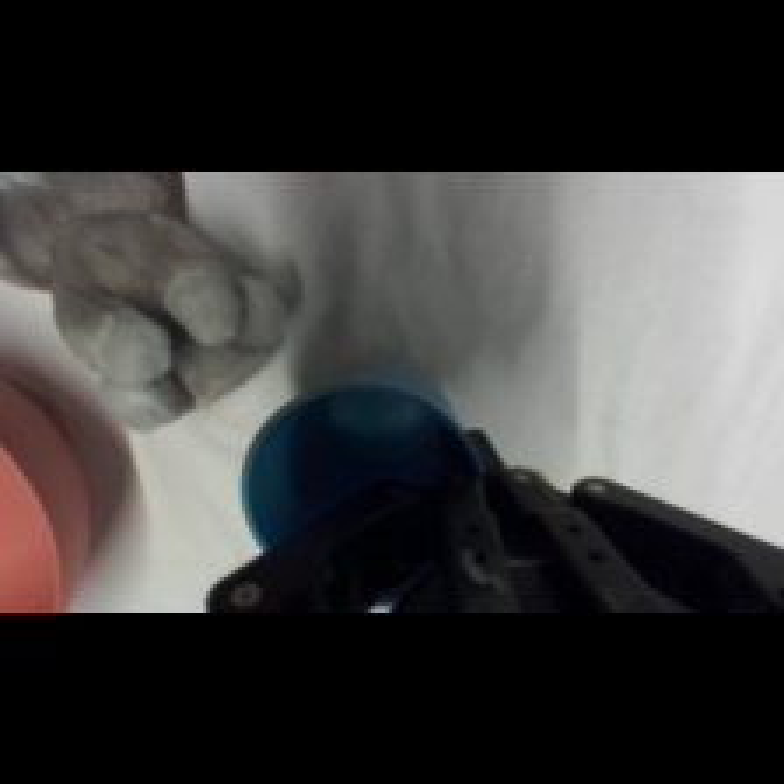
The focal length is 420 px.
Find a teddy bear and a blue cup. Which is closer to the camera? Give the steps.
Teddy bear: at (166, 323), depth ~ 14.5 cm
Blue cup: at (386, 421), depth ~ 19.6 cm
Comparison: 14.5 < 19.6
Answer: teddy bear
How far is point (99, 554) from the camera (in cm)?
22.4
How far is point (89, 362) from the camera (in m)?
0.138
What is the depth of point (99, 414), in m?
0.207
